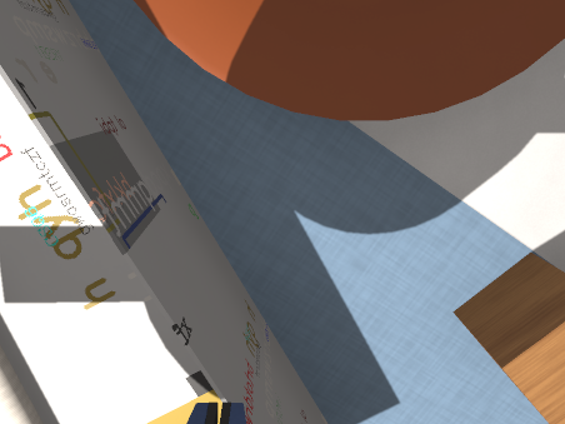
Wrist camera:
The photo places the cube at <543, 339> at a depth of 0.161 m.
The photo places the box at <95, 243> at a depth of 0.104 m.
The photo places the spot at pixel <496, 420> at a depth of 0.220 m.
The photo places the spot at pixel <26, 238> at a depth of 0.103 m.
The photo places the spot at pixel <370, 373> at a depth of 0.210 m.
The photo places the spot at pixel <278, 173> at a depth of 0.183 m.
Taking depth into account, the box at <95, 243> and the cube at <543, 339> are 0.150 m apart.
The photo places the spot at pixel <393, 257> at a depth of 0.195 m.
